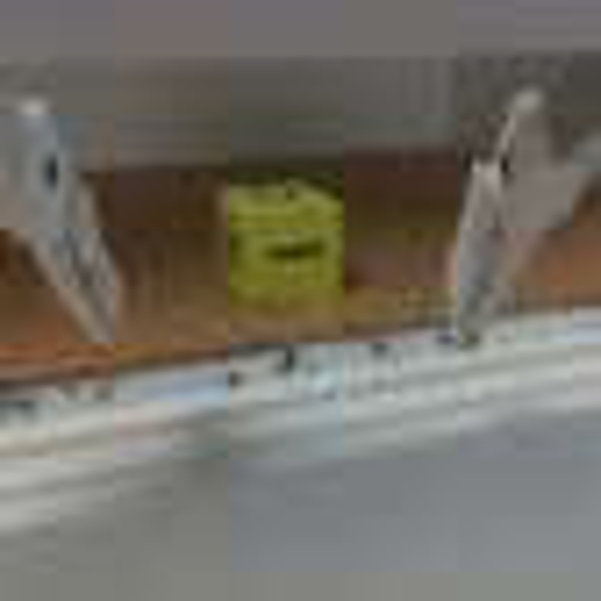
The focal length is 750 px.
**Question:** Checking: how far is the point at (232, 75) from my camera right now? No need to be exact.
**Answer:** Approximately 20 in.

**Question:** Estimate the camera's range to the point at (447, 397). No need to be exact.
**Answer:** Approximately 9 in.

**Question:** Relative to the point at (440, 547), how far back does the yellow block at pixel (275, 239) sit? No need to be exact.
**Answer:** That's about 2 in.

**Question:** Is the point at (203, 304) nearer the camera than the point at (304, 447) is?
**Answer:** no

